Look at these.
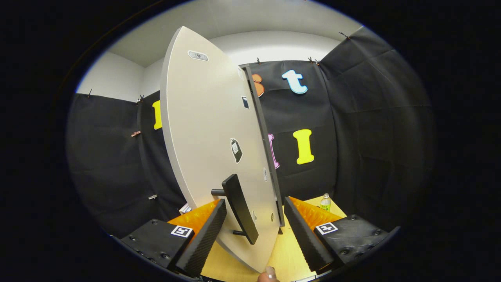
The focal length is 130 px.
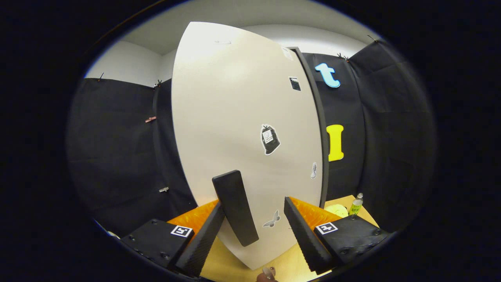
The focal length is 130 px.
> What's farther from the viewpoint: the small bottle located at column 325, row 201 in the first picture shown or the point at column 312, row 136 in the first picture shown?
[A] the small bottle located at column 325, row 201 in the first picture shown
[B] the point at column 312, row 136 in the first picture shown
B
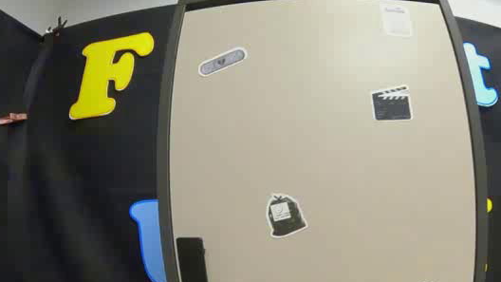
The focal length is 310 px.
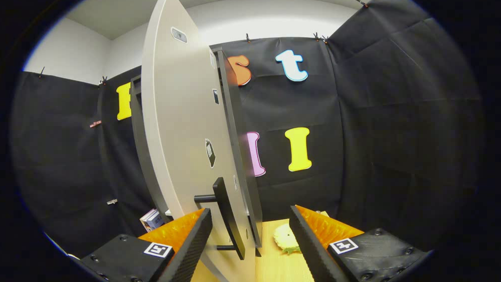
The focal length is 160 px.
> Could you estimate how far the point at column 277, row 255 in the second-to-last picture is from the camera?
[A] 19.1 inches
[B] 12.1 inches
B
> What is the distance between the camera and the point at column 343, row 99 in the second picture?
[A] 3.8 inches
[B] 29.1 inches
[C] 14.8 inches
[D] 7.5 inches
B
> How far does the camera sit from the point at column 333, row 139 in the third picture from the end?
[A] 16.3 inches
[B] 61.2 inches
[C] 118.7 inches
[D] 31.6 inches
D
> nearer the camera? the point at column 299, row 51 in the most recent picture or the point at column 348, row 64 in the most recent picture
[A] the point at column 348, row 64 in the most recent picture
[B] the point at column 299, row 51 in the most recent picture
A
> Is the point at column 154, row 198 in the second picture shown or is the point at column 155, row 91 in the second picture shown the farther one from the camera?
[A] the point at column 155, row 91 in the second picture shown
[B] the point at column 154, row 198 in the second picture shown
A
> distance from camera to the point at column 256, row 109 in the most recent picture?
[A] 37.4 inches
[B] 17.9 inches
A
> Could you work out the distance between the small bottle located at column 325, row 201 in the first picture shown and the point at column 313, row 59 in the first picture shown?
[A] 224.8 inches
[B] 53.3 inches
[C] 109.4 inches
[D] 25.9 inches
B
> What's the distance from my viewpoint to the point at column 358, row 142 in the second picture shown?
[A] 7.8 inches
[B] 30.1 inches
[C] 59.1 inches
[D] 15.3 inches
B
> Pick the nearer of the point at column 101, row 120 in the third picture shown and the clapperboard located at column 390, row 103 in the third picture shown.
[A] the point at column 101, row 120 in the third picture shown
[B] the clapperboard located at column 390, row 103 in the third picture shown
B
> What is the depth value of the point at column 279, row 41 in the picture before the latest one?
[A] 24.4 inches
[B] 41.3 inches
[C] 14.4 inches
C
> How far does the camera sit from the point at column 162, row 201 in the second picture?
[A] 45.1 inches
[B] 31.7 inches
B
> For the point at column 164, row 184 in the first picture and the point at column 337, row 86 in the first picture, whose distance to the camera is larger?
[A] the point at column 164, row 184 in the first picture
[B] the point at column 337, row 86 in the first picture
A
